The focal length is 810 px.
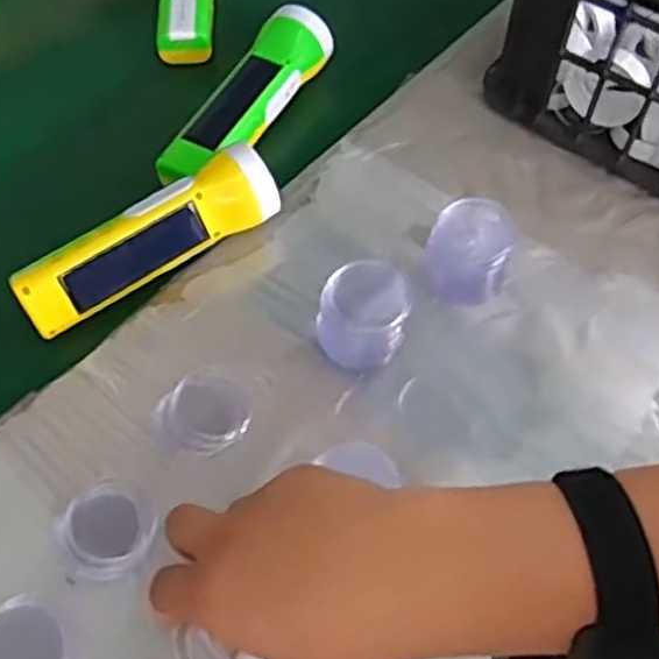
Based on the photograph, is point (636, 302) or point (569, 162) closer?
point (636, 302)

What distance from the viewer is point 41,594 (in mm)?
395

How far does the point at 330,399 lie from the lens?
0.461m

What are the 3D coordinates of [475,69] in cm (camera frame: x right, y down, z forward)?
(11.2, -19.9, 61.4)

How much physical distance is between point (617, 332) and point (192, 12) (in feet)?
1.269

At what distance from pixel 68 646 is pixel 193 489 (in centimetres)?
9.4

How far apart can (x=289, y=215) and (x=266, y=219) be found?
0.027 meters

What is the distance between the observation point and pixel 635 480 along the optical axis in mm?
309

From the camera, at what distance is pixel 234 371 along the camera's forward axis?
0.463 metres

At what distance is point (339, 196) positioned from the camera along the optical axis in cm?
53.7

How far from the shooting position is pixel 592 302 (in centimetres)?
50.4

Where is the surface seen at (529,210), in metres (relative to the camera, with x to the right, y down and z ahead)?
(0.132, -0.079, 0.538)

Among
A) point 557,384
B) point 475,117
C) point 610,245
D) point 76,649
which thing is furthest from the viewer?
point 475,117

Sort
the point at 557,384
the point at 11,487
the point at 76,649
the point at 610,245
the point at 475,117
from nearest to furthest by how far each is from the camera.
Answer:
the point at 76,649, the point at 11,487, the point at 557,384, the point at 610,245, the point at 475,117

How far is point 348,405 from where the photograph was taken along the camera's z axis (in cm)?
45.4

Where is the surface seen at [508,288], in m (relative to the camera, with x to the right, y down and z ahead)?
(0.111, -0.026, 0.508)

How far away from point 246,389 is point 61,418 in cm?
10.3

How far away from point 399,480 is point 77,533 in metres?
0.161

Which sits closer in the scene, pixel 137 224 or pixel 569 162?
pixel 137 224

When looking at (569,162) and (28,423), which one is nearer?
(28,423)

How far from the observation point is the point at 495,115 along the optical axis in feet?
1.911

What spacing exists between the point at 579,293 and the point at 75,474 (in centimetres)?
31.5

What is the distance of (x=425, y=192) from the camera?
543mm
